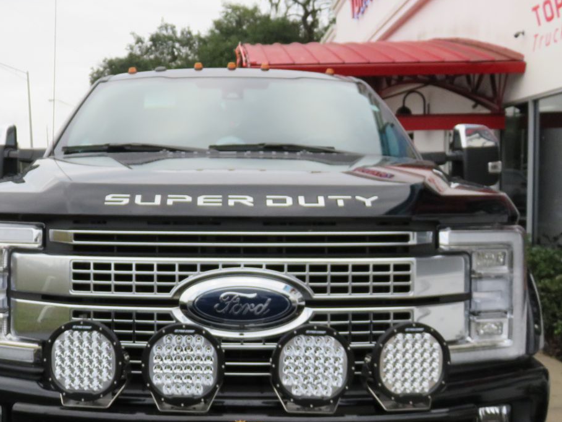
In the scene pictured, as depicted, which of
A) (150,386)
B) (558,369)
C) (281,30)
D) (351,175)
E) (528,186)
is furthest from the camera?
(281,30)

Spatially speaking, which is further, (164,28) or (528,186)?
(164,28)

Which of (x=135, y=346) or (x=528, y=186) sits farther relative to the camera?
(x=528, y=186)

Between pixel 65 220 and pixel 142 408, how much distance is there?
1.91 feet

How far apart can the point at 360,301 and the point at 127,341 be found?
0.68m

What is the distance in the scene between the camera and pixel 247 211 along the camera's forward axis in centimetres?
236

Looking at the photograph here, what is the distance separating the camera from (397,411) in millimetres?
2298

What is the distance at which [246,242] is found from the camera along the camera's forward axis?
2374 millimetres

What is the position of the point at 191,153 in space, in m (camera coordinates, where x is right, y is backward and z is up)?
(-0.36, -3.36, 0.23)

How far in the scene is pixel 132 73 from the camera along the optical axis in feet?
14.6

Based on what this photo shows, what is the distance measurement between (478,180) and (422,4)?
39.9 feet

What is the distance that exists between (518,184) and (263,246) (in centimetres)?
820

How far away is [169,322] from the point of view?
2348 millimetres

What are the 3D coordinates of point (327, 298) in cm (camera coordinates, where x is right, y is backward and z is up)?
(13, -239, -25)

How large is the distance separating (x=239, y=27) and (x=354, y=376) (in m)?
59.4

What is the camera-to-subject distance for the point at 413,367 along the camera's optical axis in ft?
7.57

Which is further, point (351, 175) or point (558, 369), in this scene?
point (558, 369)

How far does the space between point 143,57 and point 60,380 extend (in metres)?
70.7

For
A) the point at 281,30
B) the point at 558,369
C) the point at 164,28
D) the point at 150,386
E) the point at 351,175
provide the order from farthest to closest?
the point at 164,28 > the point at 281,30 > the point at 558,369 > the point at 351,175 > the point at 150,386

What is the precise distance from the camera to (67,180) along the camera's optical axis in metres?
2.52

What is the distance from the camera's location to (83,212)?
2.36 metres

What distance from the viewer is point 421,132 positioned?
49.9 feet

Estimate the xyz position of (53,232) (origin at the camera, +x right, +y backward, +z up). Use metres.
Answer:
(-0.66, -2.38, -0.06)
